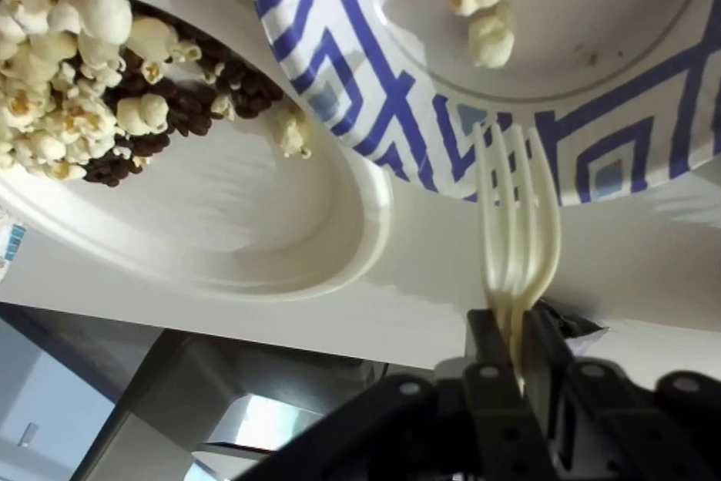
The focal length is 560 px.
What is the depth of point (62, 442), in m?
2.962
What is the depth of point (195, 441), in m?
1.440
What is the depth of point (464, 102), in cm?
21.0
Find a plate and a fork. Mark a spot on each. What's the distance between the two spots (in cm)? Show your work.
Plate: at (647, 82), depth ~ 18.1 cm
Fork: at (520, 222), depth ~ 16.9 cm
Difference across the image ~ 6.3 cm
Depth difference = 18.1 - 16.9 = 1.2 cm
Straight-line distance = sqrt(difference across the image**2 + depth difference**2) = sqrt(6.3**2 + 1.2**2) = 6.4 cm
